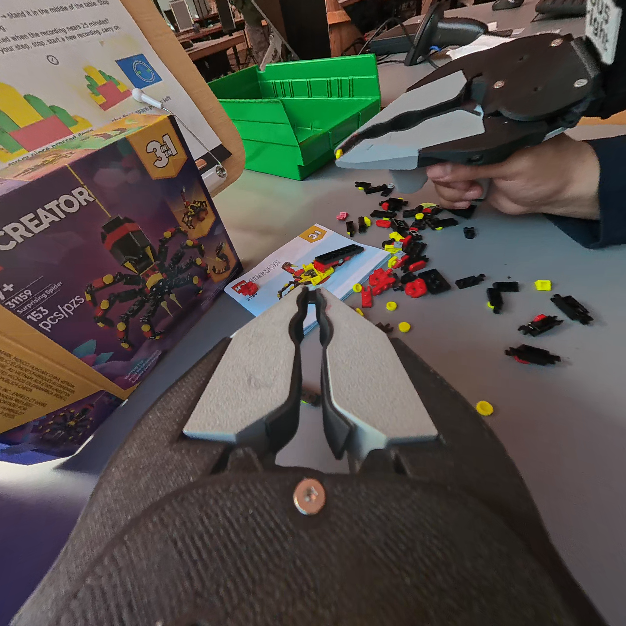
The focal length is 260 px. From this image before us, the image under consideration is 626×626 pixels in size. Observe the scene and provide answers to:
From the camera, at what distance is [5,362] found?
13.8cm

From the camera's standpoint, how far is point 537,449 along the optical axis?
0.143 meters

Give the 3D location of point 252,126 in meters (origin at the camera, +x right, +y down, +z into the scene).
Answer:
(-0.086, -0.266, 0.374)

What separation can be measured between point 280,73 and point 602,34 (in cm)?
52.8

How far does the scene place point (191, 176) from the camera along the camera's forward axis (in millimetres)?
199

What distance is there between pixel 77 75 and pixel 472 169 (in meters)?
0.325

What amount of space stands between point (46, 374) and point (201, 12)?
759.3 centimetres

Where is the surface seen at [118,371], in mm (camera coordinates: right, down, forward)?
(-142, 43, 192)

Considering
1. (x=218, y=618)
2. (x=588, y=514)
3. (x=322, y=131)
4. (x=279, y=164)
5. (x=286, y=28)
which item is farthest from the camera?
(x=286, y=28)

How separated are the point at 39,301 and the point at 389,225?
285 millimetres

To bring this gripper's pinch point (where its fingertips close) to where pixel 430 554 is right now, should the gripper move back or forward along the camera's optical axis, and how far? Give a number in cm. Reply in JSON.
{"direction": "back", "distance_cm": 10.9}

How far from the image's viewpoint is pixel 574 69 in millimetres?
160

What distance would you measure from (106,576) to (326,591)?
34mm

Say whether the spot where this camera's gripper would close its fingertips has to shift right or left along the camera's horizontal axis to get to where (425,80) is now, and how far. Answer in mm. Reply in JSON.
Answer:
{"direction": "right", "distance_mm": 86}

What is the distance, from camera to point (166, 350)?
0.222m

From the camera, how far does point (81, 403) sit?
0.580 feet

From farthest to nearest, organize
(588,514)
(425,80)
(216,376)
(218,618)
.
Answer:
1. (425,80)
2. (588,514)
3. (216,376)
4. (218,618)

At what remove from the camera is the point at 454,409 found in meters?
0.070

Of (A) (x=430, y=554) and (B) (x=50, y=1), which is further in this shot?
(B) (x=50, y=1)

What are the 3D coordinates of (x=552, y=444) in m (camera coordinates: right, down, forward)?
(0.131, 0.072, 0.144)

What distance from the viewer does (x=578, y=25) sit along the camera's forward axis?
59.6 cm

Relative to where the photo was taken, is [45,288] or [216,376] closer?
[216,376]

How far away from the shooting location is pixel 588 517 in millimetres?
124

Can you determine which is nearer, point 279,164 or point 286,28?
point 279,164

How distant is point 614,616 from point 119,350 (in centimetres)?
28.8

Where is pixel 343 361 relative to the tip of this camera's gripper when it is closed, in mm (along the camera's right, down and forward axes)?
(10, 31, -67)

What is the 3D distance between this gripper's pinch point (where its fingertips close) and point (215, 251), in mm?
131
